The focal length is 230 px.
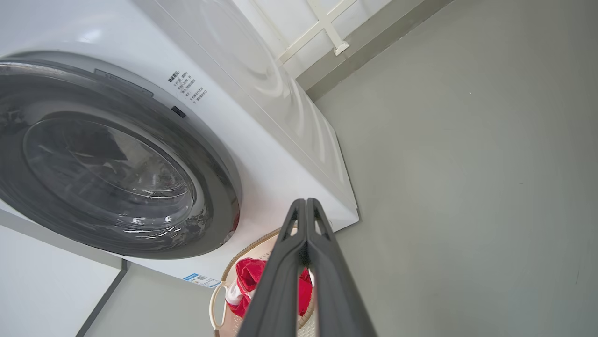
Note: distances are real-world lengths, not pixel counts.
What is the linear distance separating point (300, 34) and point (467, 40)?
75.3 cm

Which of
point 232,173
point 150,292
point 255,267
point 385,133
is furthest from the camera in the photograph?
point 150,292

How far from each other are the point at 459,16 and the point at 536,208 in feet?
2.746

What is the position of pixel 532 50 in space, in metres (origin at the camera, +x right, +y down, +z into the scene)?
(0.602, -0.357, 0.549)

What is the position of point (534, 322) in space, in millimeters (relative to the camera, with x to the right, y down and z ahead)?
(341, 193, 310)

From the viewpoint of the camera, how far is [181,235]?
0.544 m

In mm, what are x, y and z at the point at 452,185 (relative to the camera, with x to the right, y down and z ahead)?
(342, -8, 506)

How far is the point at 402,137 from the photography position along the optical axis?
682 mm

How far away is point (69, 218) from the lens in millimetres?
510

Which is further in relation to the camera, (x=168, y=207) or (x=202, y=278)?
(x=202, y=278)

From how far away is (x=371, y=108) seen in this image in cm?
86.0

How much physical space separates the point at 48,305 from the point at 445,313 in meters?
2.434

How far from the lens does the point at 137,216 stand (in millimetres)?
570

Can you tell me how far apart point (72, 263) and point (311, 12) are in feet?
7.073

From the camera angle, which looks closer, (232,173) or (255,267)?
(232,173)

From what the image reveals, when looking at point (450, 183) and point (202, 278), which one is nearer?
point (450, 183)

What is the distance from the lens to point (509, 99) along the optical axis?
0.525 m

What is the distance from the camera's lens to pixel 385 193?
0.613 meters

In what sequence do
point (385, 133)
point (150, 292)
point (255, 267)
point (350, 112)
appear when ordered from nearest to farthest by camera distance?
point (255, 267) → point (385, 133) → point (350, 112) → point (150, 292)

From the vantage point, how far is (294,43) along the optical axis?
1133mm

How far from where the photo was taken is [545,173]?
402 mm

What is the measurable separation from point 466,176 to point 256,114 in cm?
46.5

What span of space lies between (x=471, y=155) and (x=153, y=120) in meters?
0.631
